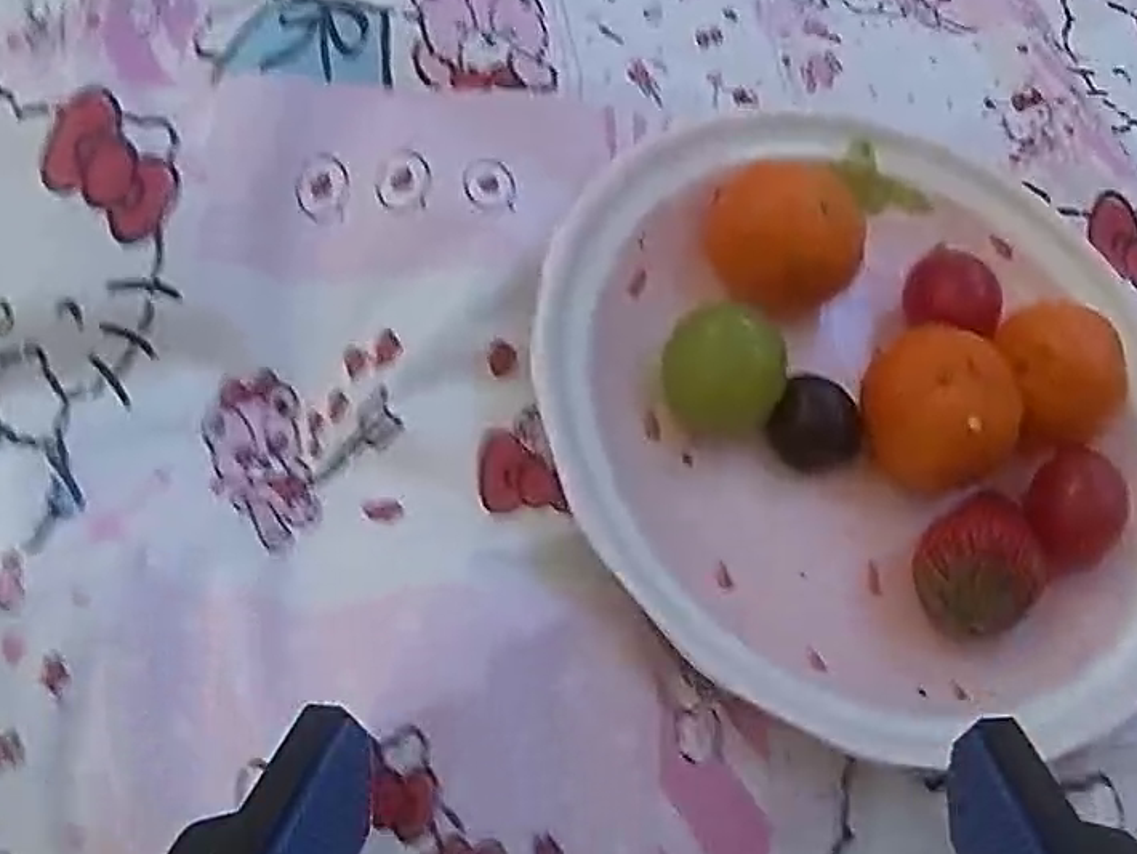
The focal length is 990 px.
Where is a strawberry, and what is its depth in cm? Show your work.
Pixel: (980, 563)
Opposite edges: (922, 609), (1033, 533)
Span in pixels = sqrt((1033 - 922)^2 + (609 - 533)^2) = 135 px
Actual span ≈ 3.3 cm
Depth = focal length * actual span / span in pixels = 990 * 3.3 / 135 = 24.2 cm
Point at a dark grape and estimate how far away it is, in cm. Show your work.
Pixel: (815, 423)
Opposite edges: (772, 406), (861, 450)
Span in pixels = sqrt((861 - 772)^2 + (450 - 406)^2) = 99 px
Actual span ≈ 2.6 cm
Depth = focal length * actual span / span in pixels = 990 * 2.6 / 99 = 26.0 cm
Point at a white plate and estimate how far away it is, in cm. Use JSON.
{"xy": [604, 487], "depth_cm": 21.4}
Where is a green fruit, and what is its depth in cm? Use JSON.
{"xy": [724, 362], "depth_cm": 23.8}
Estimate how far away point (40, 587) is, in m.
0.170
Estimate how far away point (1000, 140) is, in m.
0.318
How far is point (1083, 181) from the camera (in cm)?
30.7
